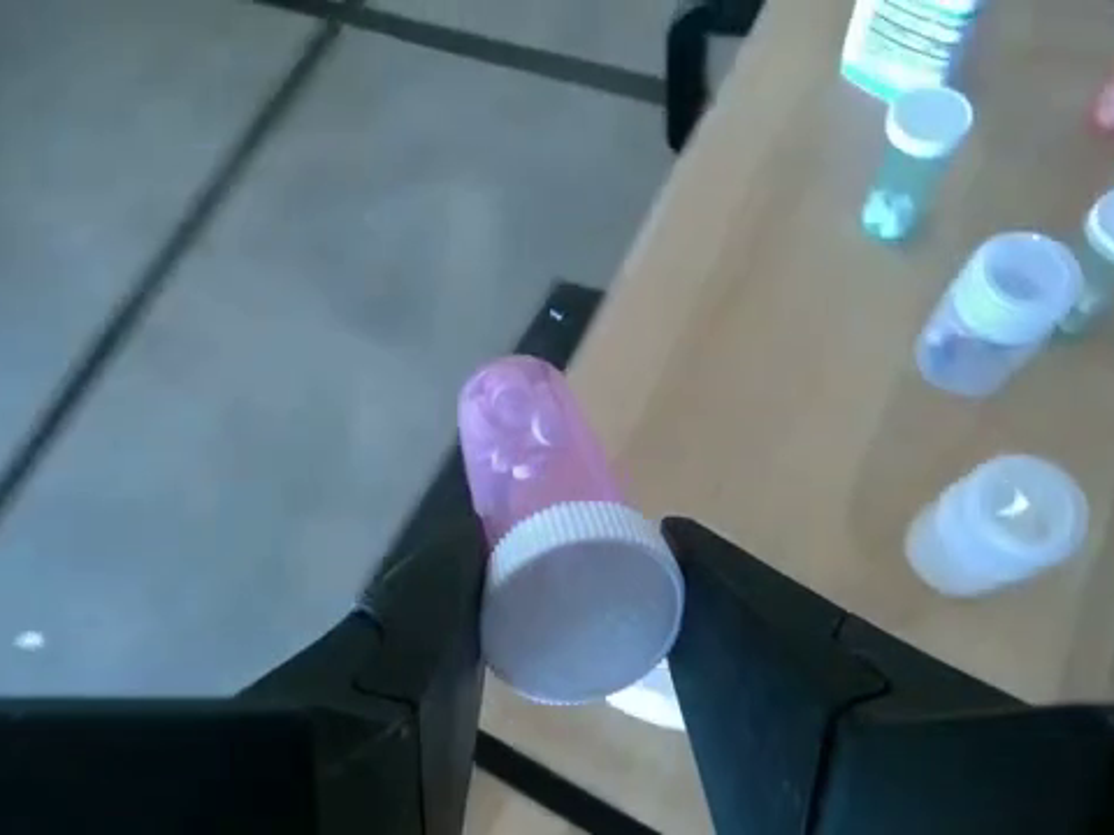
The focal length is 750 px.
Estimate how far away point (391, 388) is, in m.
1.42
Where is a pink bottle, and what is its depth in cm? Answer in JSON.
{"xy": [583, 599], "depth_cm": 8.8}
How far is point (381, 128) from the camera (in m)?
1.65
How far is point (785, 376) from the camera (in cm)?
29.4
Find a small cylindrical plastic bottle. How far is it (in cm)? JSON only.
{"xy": [1010, 293], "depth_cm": 23.9}
